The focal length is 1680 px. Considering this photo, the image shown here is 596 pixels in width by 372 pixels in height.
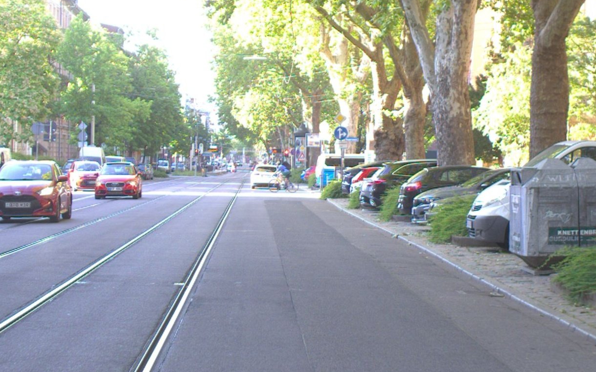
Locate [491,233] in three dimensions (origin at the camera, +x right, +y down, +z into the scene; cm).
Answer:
(332, 81, 2880)

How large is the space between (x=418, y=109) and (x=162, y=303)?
54.7m

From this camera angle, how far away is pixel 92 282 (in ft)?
65.8

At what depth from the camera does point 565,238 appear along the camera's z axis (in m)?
23.4

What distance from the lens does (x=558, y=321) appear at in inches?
678

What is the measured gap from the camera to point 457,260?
27.4m

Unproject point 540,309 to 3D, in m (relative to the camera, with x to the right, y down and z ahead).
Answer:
(2.69, 1.35, 18.57)

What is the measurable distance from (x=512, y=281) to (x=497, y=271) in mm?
2076

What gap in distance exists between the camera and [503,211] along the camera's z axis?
93.7 ft

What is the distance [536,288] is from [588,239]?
258 cm

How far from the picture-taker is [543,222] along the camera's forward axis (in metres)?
23.4

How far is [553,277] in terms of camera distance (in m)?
22.9

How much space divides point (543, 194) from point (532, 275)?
126cm

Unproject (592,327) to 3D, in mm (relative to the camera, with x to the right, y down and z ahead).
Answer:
(2839, 1357, 16218)

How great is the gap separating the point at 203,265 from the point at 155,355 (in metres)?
10.5

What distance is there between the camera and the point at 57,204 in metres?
39.5

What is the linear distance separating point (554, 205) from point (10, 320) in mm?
10187

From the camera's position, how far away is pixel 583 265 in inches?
778
